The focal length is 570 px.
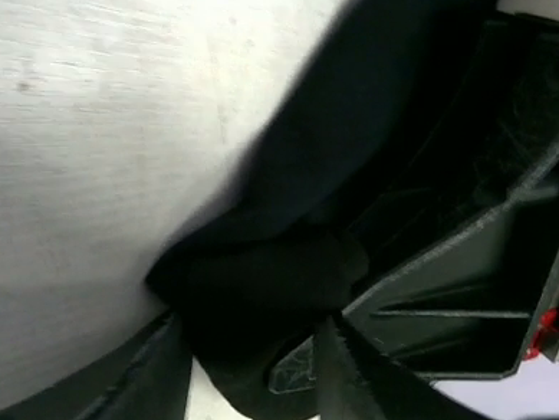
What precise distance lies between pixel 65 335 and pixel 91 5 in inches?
2.58

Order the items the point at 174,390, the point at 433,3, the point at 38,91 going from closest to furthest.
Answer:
the point at 38,91
the point at 174,390
the point at 433,3

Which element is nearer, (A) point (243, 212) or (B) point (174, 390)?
(B) point (174, 390)

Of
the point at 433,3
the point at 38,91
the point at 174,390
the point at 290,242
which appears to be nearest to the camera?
the point at 38,91

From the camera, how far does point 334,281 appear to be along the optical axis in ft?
0.45

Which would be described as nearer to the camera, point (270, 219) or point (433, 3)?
point (270, 219)

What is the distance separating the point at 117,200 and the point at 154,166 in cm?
1.1

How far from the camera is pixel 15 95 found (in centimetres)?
8.3

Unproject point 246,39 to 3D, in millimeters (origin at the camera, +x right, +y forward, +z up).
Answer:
(-7, 121, 36)

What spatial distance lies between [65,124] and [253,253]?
0.06m

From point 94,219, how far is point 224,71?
4.1cm

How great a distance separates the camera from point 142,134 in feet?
0.35

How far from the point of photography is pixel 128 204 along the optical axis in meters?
0.11

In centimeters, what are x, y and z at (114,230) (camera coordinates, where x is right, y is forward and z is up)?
(-3.3, 11.3, -0.4)

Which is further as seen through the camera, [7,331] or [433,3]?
[433,3]

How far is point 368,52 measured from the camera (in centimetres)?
15.7

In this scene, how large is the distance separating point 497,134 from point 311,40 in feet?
0.19

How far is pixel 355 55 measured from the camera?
155 millimetres

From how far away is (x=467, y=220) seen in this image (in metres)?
0.15

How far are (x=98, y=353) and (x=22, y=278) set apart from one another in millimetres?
35

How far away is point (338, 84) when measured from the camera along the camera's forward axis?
0.15 metres

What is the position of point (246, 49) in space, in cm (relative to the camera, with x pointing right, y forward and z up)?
(-0.7, 12.3, 3.4)

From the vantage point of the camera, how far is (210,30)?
4.37 inches
